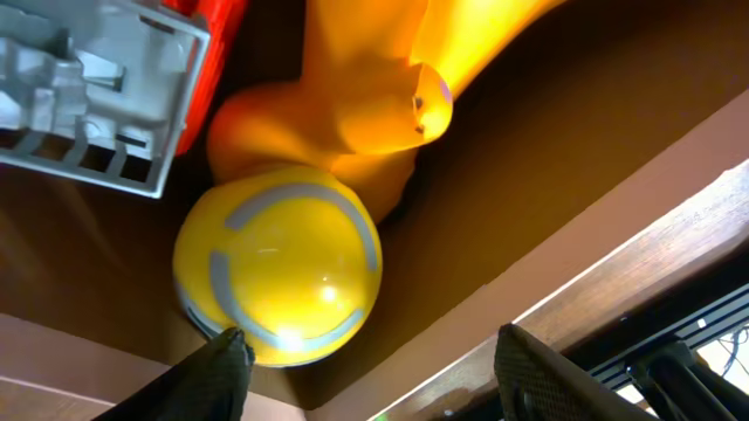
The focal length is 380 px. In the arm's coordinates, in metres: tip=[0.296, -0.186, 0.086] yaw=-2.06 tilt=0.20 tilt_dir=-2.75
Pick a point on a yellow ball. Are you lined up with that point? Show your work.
Yellow ball: pixel (279, 255)
Going straight down, the gripper lands at: (366, 311)
Offset right in the picture ≈ -0.021 m
Offset up in the picture ≈ 0.018 m
Picture right, in the arm's axes = (cos(yaw), sin(yaw)) = (cos(-2.06), sin(-2.06)) = (-0.470, -0.883)
Picture up, in the arm's axes = (-sin(yaw), cos(yaw)) = (0.883, -0.470)
Move = offset right * picture right + offset up * picture up = -0.021 * (-0.470, -0.883) + 0.018 * (0.883, -0.470) = (0.026, 0.010) m
Target = tip + move = (0.296, -0.186) + (0.026, 0.010) = (0.322, -0.176) m
Length of the move = sqrt(0.026^2 + 0.010^2) = 0.028 m
Lined up (within 0.02 m)? 0.028 >= 0.02, so no
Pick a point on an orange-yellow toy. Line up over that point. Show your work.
Orange-yellow toy: pixel (316, 138)
Going straight down, the gripper lands at: (366, 311)
Offset right in the picture ≈ -0.009 m
Offset up in the picture ≈ 0.040 m
Picture right, in the arm's axes = (cos(yaw), sin(yaw)) = (cos(-2.06), sin(-2.06)) = (-0.470, -0.883)
Picture up, in the arm's axes = (-sin(yaw), cos(yaw)) = (0.883, -0.470)
Move = offset right * picture right + offset up * picture up = -0.009 * (-0.470, -0.883) + 0.040 * (0.883, -0.470) = (0.040, -0.011) m
Target = tip + move = (0.296, -0.186) + (0.040, -0.011) = (0.336, -0.197) m
Length of the move = sqrt(0.040^2 + (-0.011)^2) = 0.041 m
Lined up to begin with (within 0.02 m)? 0.041 >= 0.02, so no
